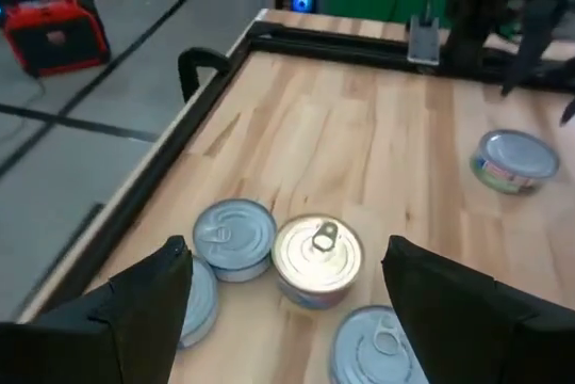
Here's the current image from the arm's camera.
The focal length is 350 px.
What direction, left or right, puts the gripper in line with the tin at (234, 228)? Looks like left.
how far till the fingertips are even with the tin at (234, 228)
[centimetres] I'd say 23.1cm.
Looking at the gripper, is the teal-and-pink labelled can at (513, 160) off to its left or its right? Right!
What's the remaining forward stroke to the teal-and-pink labelled can at (513, 160) in centimetres? About 30.6cm along the axis.
